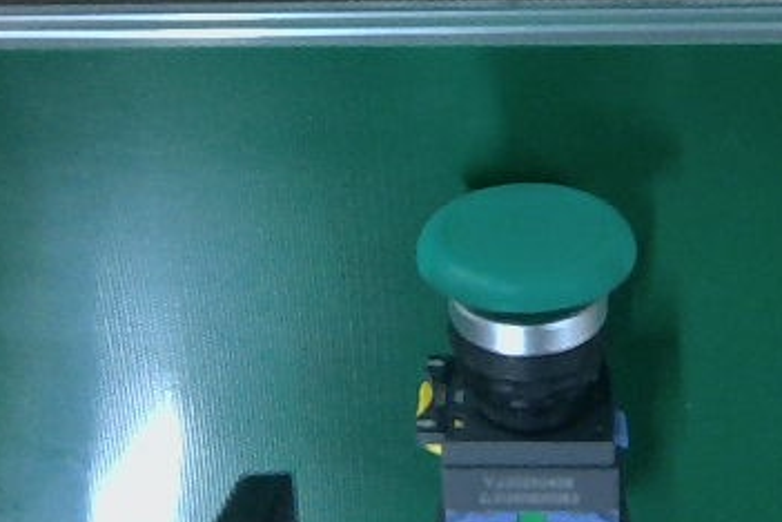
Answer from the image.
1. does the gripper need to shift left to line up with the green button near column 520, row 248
yes
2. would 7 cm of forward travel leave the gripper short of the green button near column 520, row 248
no
